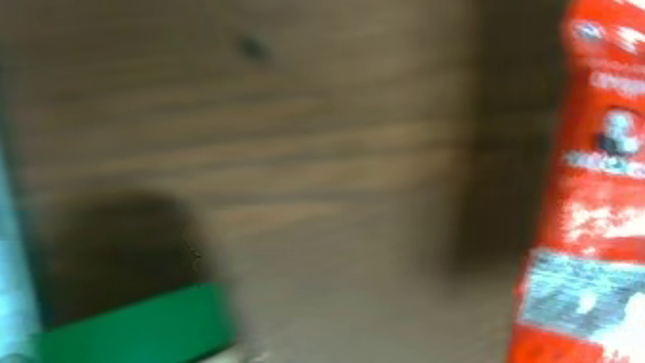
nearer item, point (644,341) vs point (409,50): Point (644,341).
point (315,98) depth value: 0.29 metres.
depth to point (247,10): 0.29 metres.
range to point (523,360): 0.22 metres.
